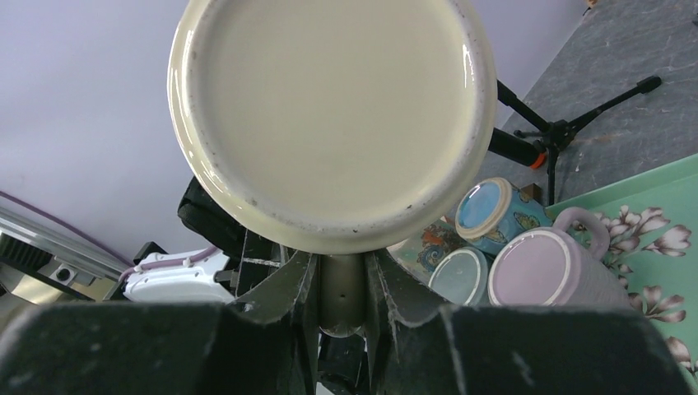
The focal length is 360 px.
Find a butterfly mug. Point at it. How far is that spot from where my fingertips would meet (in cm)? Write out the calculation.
Where the fingertips would meet: at (343, 238), depth ~ 15.0 cm
Butterfly mug: at (498, 213), depth ~ 38.1 cm
Ahead = object depth - fingertip depth = 38.1 - 15.0 = 23.1 cm
Right of the fingertips ~ 16.4 cm
Down from the fingertips ~ -0.1 cm
Total distance = sqrt(ahead**2 + right**2 + down**2) = sqrt(23.1**2 + 16.4**2 + (-0.1)**2) = 28.3 cm
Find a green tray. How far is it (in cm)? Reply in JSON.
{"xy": [645, 206], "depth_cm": 36.6}
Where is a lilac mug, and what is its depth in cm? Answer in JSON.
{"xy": [546, 273], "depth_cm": 32.7}
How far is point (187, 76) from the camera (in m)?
0.10
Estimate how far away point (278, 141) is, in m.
0.10
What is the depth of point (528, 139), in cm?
58.7
